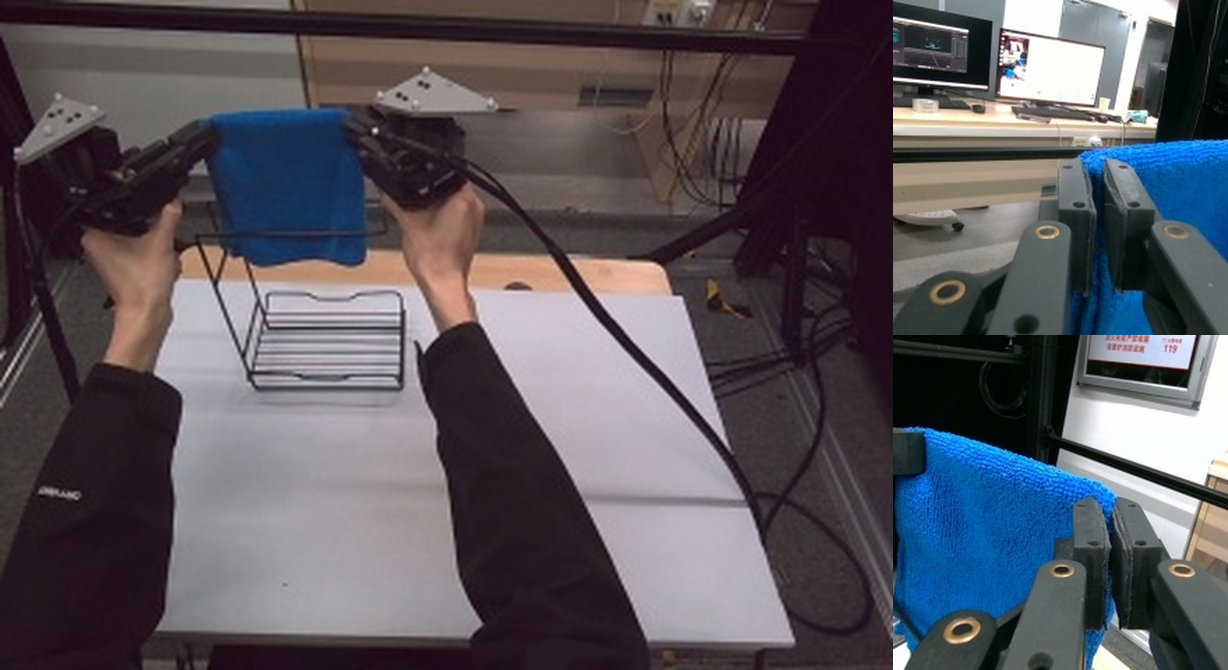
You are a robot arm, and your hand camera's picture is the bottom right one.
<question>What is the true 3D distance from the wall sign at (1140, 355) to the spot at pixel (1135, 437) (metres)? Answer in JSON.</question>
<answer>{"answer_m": 0.346}</answer>
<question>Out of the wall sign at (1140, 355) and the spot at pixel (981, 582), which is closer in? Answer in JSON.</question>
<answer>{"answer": "spot at pixel (981, 582)"}</answer>
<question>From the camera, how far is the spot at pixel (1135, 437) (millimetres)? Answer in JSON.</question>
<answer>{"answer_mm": 1382}</answer>
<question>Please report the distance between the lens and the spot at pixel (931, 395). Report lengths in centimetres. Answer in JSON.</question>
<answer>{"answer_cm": 119.6}</answer>
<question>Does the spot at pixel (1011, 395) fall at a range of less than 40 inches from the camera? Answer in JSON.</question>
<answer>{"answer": false}</answer>
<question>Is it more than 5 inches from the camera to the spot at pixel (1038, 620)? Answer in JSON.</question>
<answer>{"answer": false}</answer>
